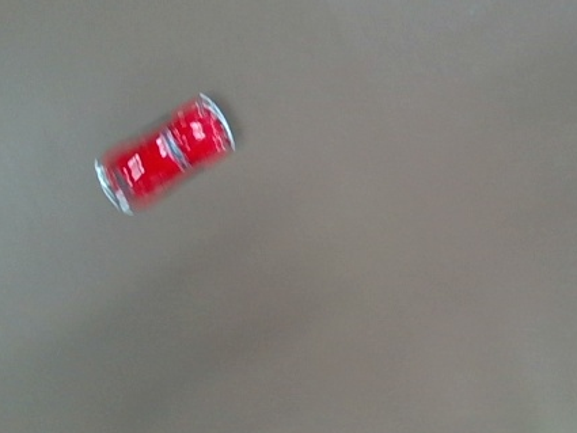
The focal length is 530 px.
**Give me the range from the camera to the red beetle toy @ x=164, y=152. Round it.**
Approx. 46 centimetres.

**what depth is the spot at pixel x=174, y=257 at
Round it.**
Approx. 48 centimetres.

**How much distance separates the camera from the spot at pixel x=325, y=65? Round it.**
Approx. 44 centimetres.

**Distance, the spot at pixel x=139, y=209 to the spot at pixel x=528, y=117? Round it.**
Approx. 35 centimetres.

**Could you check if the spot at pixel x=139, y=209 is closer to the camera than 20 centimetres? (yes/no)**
No.

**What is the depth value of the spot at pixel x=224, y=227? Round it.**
Approx. 48 centimetres.

